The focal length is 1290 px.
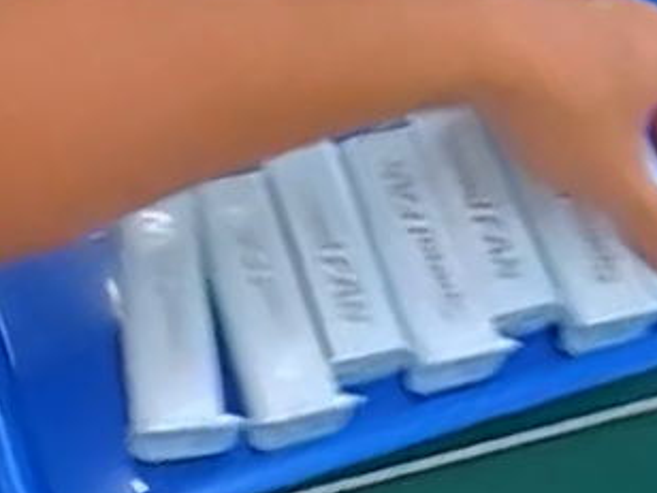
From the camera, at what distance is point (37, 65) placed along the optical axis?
0.354 m

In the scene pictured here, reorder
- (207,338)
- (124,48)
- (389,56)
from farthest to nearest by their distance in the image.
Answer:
(207,338), (389,56), (124,48)

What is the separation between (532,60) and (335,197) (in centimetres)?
9.3

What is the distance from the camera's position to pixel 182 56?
0.378 meters

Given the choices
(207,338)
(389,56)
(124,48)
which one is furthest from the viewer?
(207,338)

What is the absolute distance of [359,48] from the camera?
0.409 metres

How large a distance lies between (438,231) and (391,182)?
0.026 metres

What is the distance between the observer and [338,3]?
0.404m

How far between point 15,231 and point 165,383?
94 mm

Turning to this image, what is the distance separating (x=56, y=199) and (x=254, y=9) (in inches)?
3.22

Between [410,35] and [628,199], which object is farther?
[628,199]

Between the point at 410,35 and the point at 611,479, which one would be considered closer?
the point at 410,35

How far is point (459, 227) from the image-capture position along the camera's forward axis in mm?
492

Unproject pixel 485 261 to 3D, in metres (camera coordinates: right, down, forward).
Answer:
(0.058, 0.006, 0.486)

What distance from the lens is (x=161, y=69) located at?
0.375 meters

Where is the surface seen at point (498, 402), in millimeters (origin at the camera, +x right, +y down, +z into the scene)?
(60, 55, 459)

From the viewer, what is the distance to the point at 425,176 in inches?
19.72

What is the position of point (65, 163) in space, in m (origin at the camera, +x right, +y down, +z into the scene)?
(-0.075, -0.024, 0.369)

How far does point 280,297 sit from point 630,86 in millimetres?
145

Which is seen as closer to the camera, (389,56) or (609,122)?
(389,56)

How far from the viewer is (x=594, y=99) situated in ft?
1.503

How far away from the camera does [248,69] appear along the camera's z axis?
0.391m

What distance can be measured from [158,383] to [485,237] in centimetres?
13.7
